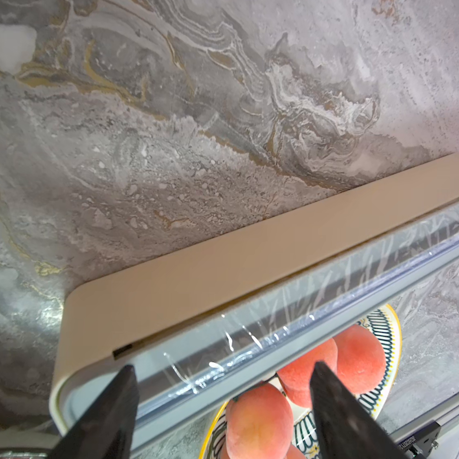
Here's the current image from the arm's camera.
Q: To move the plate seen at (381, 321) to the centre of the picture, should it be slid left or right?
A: left
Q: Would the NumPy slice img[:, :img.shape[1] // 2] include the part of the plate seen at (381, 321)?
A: no
